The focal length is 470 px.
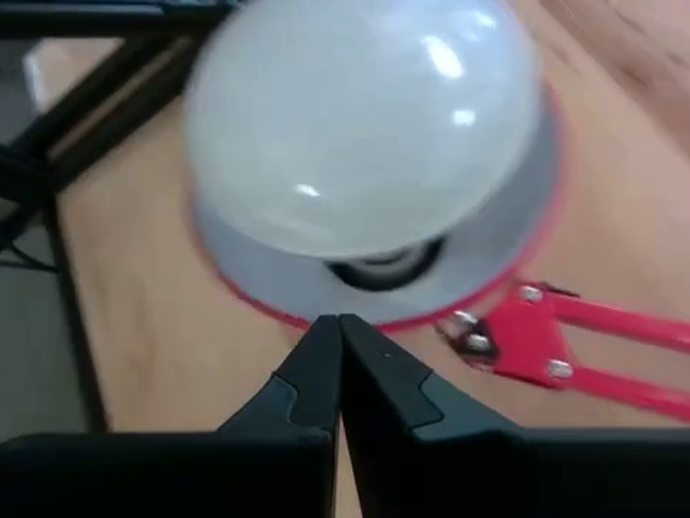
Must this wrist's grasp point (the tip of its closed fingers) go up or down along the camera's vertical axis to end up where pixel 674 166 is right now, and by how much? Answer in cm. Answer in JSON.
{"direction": "up", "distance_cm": 6.4}

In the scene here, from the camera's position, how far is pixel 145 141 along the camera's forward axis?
38.0 cm

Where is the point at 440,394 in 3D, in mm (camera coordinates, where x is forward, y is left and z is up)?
(70, -14, -20)

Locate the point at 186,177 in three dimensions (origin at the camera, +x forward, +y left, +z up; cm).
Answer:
(35.4, 12.3, 6.2)

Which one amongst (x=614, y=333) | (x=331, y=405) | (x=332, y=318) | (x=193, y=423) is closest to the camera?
(x=331, y=405)

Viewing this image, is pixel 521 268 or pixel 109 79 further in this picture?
pixel 109 79

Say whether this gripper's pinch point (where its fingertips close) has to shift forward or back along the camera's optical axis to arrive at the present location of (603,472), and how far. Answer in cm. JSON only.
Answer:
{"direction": "back", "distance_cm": 7.0}

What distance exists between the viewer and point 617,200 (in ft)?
0.80

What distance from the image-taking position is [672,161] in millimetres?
239

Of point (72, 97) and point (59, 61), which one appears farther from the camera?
point (59, 61)

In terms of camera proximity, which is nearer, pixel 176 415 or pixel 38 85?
pixel 176 415

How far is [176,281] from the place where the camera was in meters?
0.34

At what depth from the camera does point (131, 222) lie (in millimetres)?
366

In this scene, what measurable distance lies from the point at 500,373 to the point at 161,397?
0.727 ft

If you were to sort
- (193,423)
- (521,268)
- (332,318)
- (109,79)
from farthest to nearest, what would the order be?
(109,79), (193,423), (521,268), (332,318)

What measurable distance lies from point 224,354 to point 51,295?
0.621 feet

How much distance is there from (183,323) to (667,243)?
0.29 metres

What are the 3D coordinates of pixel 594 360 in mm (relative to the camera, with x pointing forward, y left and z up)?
(231, -118, -48)

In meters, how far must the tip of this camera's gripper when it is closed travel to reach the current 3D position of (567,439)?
0.07

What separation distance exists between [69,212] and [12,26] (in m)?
0.16

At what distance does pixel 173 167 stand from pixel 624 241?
0.998ft

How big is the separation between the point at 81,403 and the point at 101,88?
0.26 meters

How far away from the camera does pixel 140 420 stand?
0.32 meters

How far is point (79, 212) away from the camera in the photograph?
392 millimetres

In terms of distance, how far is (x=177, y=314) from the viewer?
32.8cm

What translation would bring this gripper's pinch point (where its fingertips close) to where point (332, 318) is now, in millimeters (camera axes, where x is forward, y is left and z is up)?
(-6, 5, 6)

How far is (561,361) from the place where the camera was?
23.4 centimetres
